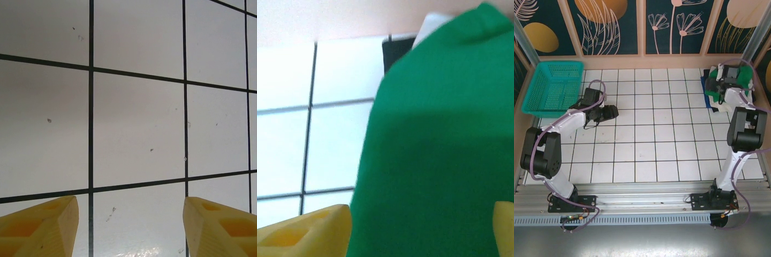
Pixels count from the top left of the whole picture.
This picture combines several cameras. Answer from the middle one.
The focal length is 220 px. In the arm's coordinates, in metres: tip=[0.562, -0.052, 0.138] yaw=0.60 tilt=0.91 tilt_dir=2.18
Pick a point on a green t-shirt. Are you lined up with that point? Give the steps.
Green t-shirt: pixel (472, 126)
Spot straight below the gripper: (422, 219)
Error right in the picture ≈ 0.031 m
Error up in the picture ≈ 0.053 m
Picture right, in the arm's axes = (cos(yaw), sin(yaw)) = (cos(0.60), sin(0.60)) = (0.825, 0.565)
Picture up, in the arm's axes = (-sin(yaw), cos(yaw)) = (-0.565, 0.825)
Move = error right × picture right + error up × picture up = 0.031 × (0.825, 0.565) + 0.053 × (-0.565, 0.825) = (-0.004, 0.061) m
New position = tip + move = (0.562, -0.052) + (-0.004, 0.061) = (0.558, 0.009) m
Distance to move = √((-0.004)² + 0.061²) = 0.061 m
Lined up (within 0.02 m)? 0.061 ≥ 0.02, so no
